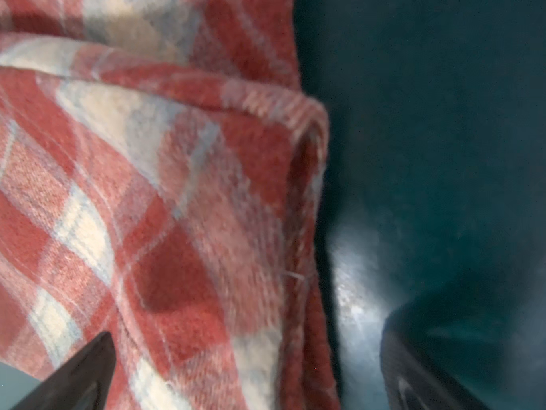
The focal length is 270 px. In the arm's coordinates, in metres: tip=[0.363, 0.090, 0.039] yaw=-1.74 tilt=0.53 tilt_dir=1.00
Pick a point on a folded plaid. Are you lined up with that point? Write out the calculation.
Folded plaid: at (101, 193)
Where the gripper would land: (268, 303)
Error right in the image ≈ -0.062 m
Error up in the image ≈ 0.045 m
Image right, in the arm's axes = (cos(yaw), sin(yaw)) = (cos(-1.74), sin(-1.74)) = (-0.168, -0.986)
Image up, in the arm's axes = (-sin(yaw), cos(yaw)) = (0.986, -0.168)
Move = error right × image right + error up × image up = -0.062 × (-0.168, -0.986) + 0.045 × (0.986, -0.168) = (0.055, 0.054) m
New position = tip + move = (0.363, 0.090) + (0.055, 0.054) = (0.418, 0.144) m
Distance to move = √(0.055² + 0.054²) = 0.077 m
Lined up (within 0.02 m)? 0.077 ≥ 0.02, so no
